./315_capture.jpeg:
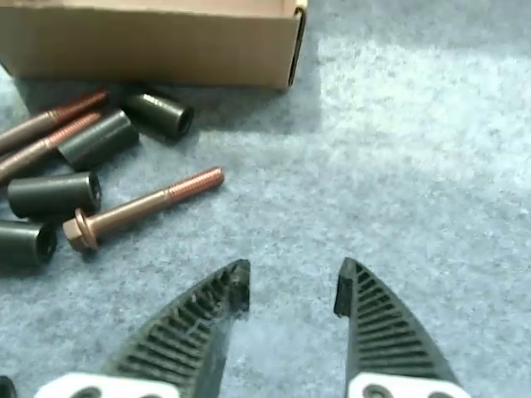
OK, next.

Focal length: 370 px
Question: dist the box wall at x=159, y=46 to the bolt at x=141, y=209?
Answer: Just about 0.077 m.

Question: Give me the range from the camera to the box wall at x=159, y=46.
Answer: Around 0.178 m.

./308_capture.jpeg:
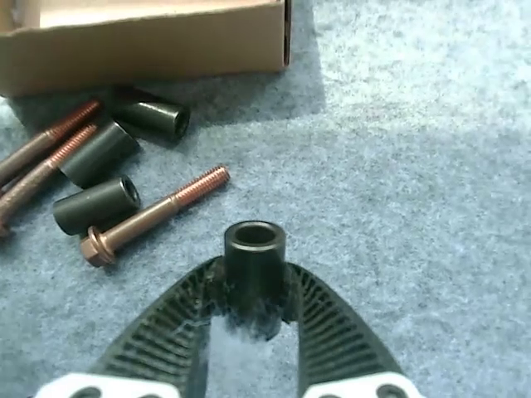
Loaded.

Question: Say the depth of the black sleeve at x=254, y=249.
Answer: Estimated at 0.105 m.

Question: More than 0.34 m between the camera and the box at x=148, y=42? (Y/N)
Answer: N

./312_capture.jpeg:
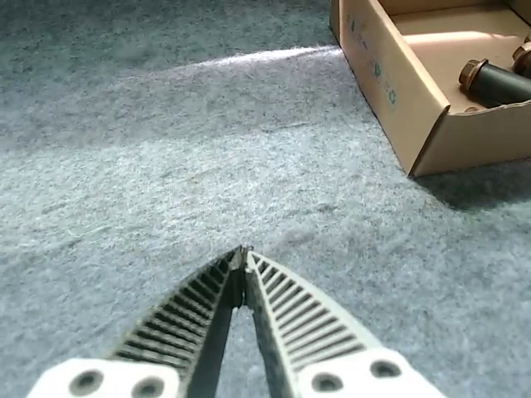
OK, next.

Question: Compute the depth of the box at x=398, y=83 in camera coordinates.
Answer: It's about 0.196 m away.

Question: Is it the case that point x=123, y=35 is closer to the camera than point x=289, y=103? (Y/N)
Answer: N

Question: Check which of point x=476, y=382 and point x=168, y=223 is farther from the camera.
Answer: Farther: point x=168, y=223

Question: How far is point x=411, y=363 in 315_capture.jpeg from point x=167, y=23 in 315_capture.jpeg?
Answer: approx 0.160 m

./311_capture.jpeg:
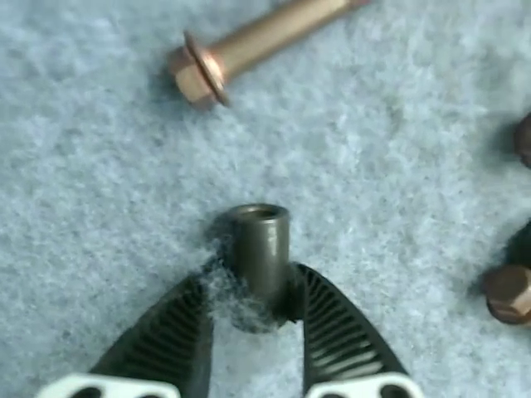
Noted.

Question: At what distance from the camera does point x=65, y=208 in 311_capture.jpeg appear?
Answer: Looks like 0.109 m.

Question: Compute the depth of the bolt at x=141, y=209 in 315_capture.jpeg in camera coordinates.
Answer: It's 0.175 m away.

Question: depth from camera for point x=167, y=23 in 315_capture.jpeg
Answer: 0.165 m, roughly.

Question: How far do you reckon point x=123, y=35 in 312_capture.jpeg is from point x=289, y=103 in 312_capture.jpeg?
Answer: Roughly 0.144 m.

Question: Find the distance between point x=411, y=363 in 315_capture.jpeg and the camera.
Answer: The depth is 0.083 m.

